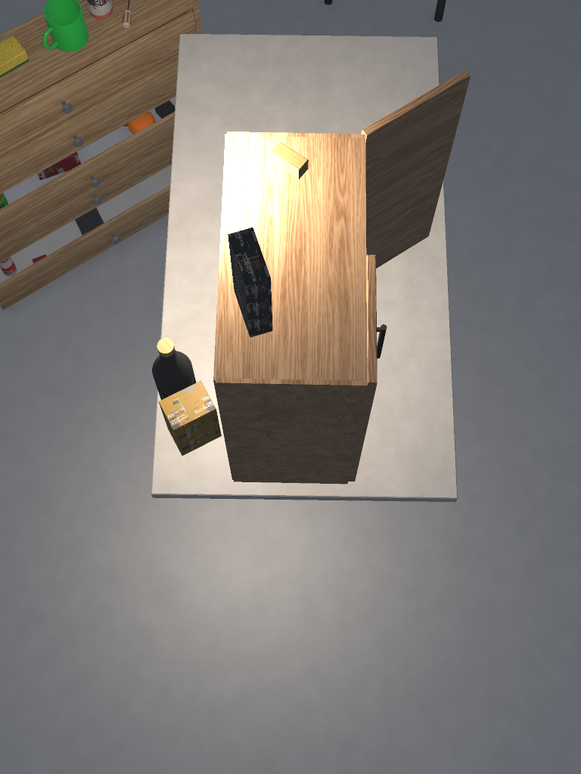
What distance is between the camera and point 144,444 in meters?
3.013

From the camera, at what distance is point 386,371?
2.153 m

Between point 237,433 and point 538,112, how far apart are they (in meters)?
2.113

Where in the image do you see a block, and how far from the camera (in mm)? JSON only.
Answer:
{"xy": [289, 160], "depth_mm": 1648}

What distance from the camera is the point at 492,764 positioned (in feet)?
8.890

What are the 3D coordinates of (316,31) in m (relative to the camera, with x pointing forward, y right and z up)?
(3.525, 0.088, 1.206)

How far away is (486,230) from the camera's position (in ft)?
10.692

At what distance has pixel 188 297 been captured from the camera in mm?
2211

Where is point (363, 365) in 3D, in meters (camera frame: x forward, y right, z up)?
(1.556, 0.109, 0.032)

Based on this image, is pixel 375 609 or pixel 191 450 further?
pixel 375 609

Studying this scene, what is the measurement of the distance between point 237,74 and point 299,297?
1.013m

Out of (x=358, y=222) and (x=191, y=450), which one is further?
(x=191, y=450)

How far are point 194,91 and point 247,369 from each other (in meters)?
1.076

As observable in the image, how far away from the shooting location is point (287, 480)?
80.74 inches

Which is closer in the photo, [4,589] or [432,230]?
[432,230]

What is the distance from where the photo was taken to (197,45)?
2.438 m

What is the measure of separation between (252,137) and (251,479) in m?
0.688

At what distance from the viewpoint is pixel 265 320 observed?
5.023 ft
